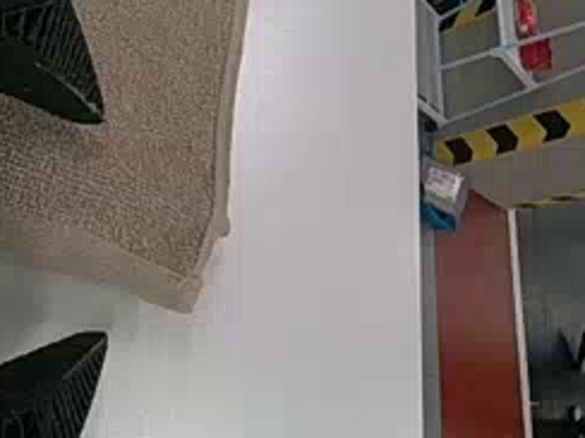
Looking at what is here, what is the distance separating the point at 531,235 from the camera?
3183 millimetres

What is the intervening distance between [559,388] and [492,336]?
0.978 metres

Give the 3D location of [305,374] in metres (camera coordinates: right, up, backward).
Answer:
(0.007, -0.088, -0.291)

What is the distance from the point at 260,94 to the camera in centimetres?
31.0

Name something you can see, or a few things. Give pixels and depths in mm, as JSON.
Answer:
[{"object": "towel", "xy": [157, 84], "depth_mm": 234}]

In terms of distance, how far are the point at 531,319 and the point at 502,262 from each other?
1.499ft

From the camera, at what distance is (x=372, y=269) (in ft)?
1.170

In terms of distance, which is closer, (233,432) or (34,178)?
(34,178)

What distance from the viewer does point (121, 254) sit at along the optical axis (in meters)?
0.206

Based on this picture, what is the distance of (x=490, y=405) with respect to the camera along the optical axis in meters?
2.369

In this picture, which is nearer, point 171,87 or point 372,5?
point 171,87

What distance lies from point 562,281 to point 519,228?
769 millimetres

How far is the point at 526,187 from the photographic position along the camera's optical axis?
8.121ft

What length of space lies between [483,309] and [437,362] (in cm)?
53.5

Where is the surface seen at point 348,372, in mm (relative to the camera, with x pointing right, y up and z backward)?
(35, -95, -319)

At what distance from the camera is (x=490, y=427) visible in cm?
232.9

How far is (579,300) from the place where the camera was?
3704 mm

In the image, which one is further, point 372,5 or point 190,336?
point 372,5
